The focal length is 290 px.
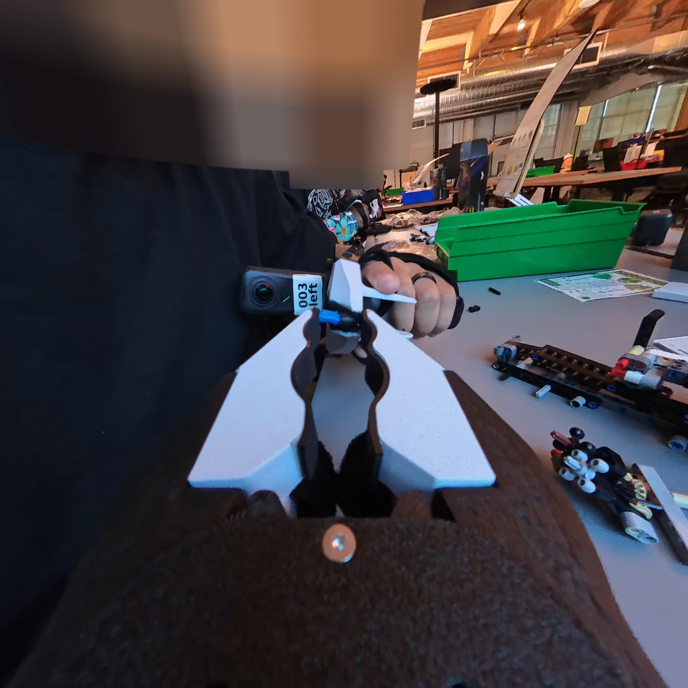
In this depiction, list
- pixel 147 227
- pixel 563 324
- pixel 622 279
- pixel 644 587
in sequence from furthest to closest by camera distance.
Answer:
pixel 622 279 → pixel 563 324 → pixel 147 227 → pixel 644 587

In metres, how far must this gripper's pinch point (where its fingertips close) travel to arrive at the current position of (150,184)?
0.191

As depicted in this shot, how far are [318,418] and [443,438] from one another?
20.3cm

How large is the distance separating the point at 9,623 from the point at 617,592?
11.76 inches

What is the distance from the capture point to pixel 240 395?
8.6 centimetres

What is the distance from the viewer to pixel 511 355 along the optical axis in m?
0.281

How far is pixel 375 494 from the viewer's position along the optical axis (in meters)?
0.186

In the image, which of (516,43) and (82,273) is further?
(516,43)

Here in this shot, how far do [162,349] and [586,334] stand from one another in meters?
0.429

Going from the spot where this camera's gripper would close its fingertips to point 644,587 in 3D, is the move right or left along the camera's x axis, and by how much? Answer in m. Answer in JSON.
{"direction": "right", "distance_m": 0.138}

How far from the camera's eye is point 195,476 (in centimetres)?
6.4

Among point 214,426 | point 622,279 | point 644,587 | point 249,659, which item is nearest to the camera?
point 249,659

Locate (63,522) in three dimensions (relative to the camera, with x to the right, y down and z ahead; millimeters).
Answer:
(-165, 105, 170)

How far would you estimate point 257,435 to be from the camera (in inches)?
2.89

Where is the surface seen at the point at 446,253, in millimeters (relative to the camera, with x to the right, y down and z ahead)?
(198, -174, 558)

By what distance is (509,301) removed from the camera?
1.447ft

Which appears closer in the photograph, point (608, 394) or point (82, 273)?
point (82, 273)

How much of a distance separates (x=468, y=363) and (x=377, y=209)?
1132mm

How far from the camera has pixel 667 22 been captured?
4496mm

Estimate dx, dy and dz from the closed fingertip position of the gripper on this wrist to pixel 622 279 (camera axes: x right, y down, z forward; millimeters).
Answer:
(441, -87, 304)

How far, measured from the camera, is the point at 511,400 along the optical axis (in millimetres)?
250

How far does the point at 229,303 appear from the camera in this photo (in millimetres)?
272

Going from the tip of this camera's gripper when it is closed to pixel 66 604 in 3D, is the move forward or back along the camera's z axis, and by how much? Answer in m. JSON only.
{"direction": "back", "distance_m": 0.106}

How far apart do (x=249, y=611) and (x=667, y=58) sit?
331.03 inches

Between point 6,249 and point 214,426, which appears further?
point 6,249

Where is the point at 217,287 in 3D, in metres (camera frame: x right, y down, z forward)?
(-0.115, -0.051, 0.262)

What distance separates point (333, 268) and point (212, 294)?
4.95 inches
